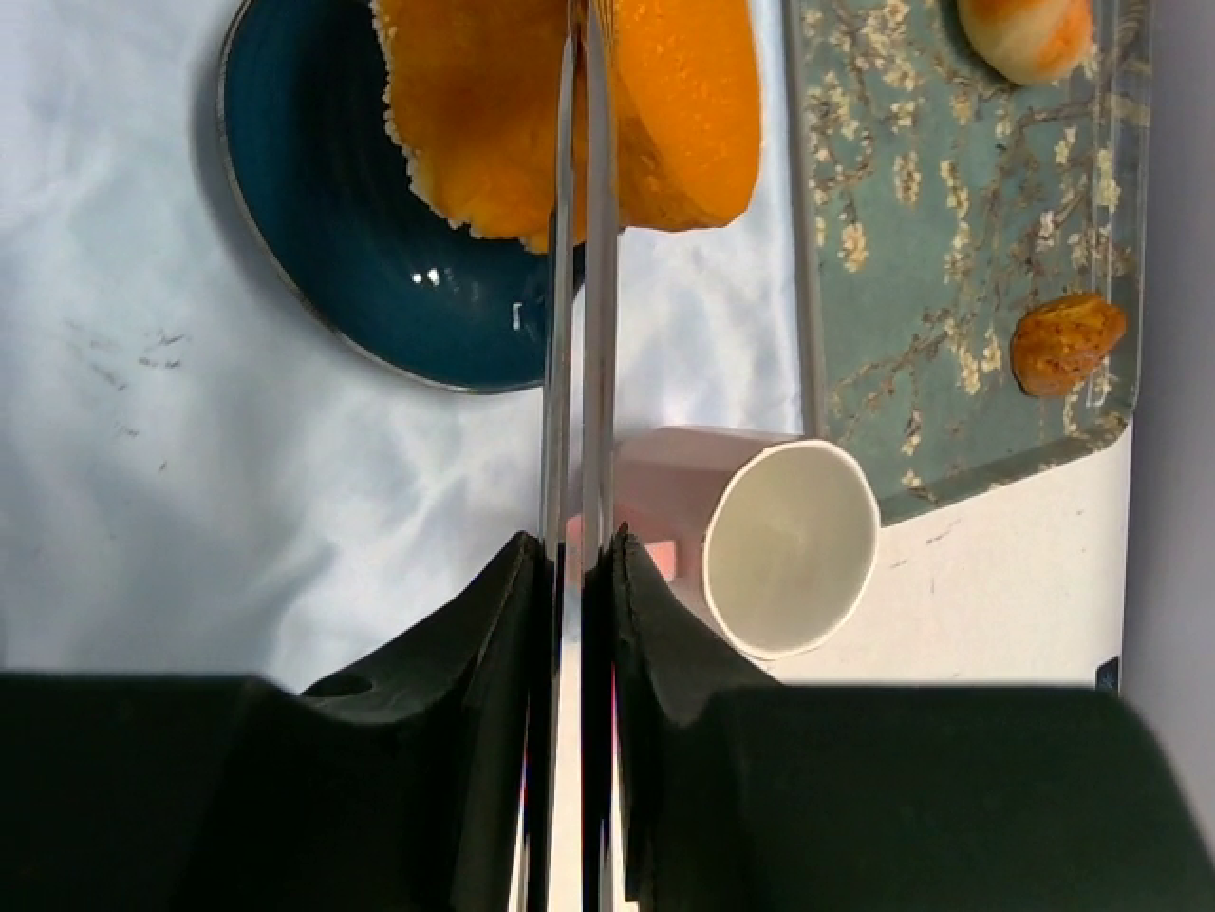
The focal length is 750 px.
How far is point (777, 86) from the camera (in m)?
0.360
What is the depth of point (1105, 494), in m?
0.568
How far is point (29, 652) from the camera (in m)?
0.248
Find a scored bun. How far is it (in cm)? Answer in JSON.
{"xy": [1035, 38], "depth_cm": 39.5}
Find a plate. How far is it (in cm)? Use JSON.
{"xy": [437, 303], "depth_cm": 28.2}
